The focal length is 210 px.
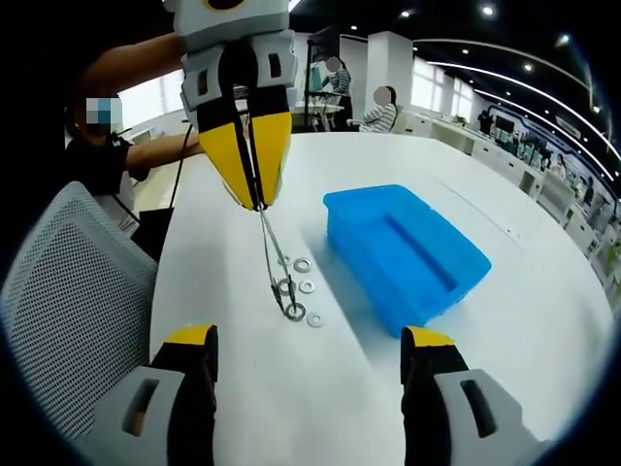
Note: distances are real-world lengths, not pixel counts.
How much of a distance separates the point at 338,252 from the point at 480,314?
0.188m

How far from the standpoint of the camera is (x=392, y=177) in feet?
1.356

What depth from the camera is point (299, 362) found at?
138mm

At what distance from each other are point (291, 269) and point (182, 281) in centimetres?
12.4

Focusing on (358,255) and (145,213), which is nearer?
(358,255)

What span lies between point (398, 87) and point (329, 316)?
4642mm

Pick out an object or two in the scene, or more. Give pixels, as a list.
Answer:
- tweezers [277, 247]

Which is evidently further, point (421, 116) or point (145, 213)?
point (421, 116)

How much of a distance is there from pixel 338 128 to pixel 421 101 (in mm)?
3418

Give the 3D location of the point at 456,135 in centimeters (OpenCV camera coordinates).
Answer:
(238.0, -167.8, 244.5)

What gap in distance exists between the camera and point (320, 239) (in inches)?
9.85

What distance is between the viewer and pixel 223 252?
22.6 centimetres

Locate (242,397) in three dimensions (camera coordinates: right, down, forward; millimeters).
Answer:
(-52, 119, 111)

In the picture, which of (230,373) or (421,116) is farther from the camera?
(421,116)

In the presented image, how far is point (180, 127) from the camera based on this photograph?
3.001m

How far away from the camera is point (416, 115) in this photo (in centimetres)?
261.2

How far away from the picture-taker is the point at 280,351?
0.144m

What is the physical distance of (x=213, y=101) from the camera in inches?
3.43
